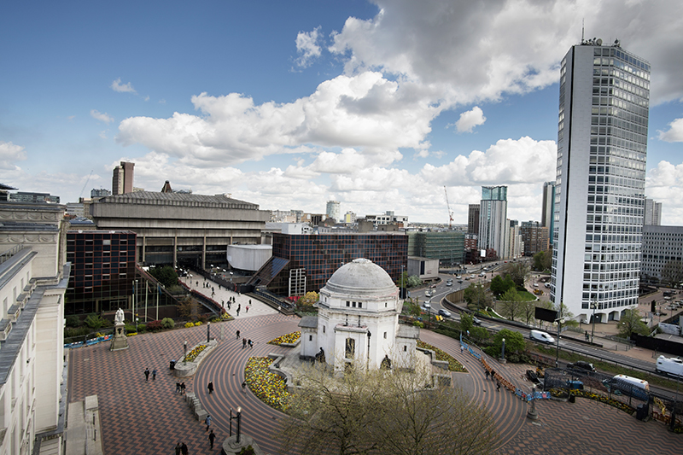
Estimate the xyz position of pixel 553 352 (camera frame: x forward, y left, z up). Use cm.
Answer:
(4916, -2914, -1724)

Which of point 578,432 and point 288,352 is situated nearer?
point 578,432

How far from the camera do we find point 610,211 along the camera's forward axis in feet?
232

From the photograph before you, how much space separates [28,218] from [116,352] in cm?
2619

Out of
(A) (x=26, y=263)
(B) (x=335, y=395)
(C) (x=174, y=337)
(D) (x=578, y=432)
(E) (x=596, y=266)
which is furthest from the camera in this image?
(E) (x=596, y=266)

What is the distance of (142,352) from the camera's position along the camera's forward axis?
4253 cm

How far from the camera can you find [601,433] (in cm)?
3048

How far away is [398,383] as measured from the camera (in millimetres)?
25062

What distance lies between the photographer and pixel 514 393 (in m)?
37.0

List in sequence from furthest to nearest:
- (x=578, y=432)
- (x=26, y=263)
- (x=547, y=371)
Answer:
(x=547, y=371) → (x=578, y=432) → (x=26, y=263)

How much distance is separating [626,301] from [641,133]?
3535 cm

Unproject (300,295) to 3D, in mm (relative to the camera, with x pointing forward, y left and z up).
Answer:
(78375, 8882, -14960)

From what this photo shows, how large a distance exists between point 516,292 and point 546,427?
45.9 meters

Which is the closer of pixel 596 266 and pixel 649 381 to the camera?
pixel 649 381

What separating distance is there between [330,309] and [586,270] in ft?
193

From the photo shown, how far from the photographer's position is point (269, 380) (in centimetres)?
3731

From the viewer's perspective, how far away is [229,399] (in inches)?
1314

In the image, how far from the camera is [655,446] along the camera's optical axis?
94.8ft

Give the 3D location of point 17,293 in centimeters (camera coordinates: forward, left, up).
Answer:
(1759, 1593, -323)

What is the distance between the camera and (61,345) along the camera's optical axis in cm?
2658

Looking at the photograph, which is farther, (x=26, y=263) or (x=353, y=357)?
(x=353, y=357)

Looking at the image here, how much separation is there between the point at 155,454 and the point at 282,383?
13783 mm

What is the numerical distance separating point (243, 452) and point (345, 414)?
27.1 ft
